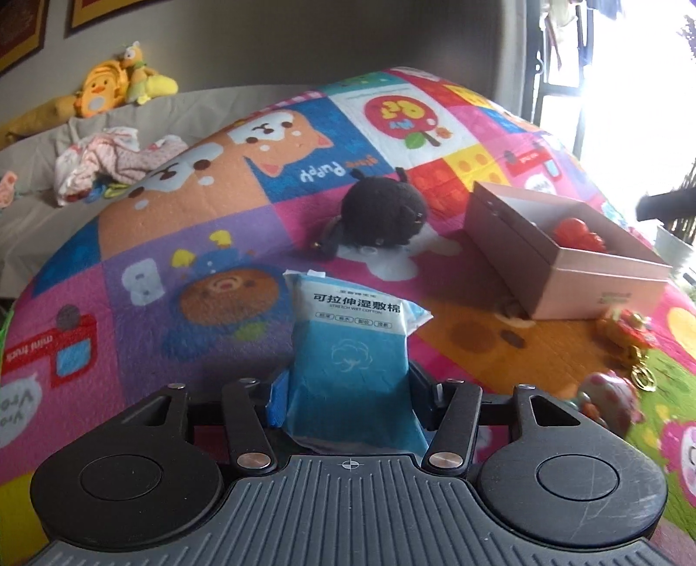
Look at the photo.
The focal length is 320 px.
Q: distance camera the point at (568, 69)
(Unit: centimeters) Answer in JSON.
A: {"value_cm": 183}
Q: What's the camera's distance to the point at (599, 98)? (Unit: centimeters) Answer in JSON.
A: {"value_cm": 179}
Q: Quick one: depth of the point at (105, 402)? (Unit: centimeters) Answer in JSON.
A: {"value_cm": 16}
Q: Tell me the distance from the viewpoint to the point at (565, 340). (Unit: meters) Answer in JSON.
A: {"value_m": 0.23}
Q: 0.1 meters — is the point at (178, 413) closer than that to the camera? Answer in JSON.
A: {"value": true}
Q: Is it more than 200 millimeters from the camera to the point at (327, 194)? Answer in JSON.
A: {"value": true}
